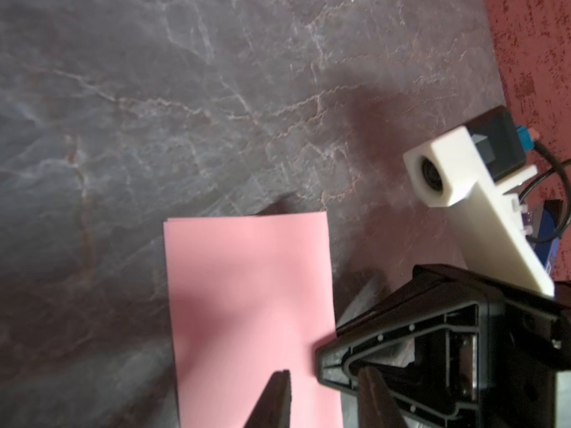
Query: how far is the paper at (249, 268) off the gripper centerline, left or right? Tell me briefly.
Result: Approximately 3.4 centimetres left.
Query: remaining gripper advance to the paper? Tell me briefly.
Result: 4.3 centimetres from the fingertips.
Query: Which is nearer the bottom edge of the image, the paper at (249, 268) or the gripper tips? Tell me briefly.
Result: The gripper tips are closer to the bottom edge than the paper at (249, 268).
